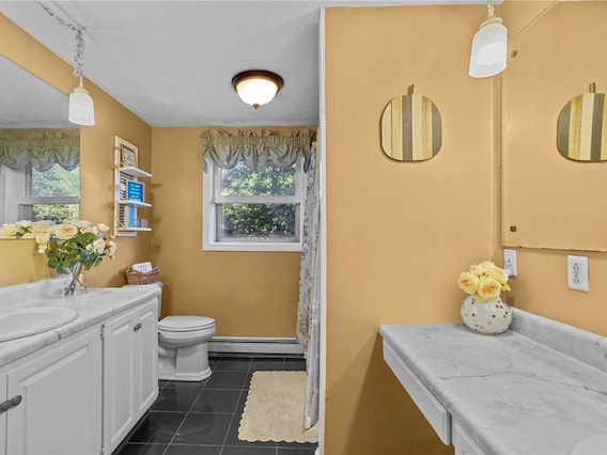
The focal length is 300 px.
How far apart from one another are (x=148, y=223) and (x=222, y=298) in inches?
44.4

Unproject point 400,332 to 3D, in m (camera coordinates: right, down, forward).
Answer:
(0.44, 0.49, 1.39)

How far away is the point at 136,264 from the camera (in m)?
2.77

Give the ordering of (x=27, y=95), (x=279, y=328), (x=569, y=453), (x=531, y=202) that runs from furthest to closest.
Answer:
1. (x=279, y=328)
2. (x=27, y=95)
3. (x=531, y=202)
4. (x=569, y=453)

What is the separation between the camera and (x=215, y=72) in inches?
82.5

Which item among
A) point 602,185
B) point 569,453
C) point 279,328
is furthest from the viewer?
point 279,328

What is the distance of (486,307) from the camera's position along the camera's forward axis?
1338 millimetres

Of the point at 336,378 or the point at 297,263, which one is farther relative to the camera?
the point at 297,263

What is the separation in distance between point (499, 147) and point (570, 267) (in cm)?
64

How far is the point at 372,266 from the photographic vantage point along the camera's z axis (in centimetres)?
150

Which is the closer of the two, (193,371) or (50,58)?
(50,58)

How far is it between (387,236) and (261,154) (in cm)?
202

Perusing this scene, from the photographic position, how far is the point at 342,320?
1.49m

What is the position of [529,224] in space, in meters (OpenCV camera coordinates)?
(0.99, -0.01, 1.35)

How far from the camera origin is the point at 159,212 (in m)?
3.15

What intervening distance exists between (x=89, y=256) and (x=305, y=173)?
2103mm

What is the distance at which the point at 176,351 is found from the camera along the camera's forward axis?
2.59m

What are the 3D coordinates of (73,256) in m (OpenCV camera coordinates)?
(-1.39, 0.18, 1.72)

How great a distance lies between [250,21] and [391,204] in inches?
49.1

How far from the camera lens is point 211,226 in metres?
3.20

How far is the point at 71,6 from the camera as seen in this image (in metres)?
1.44

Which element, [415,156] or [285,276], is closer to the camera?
[415,156]

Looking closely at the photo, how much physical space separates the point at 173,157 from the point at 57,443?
2.61 meters
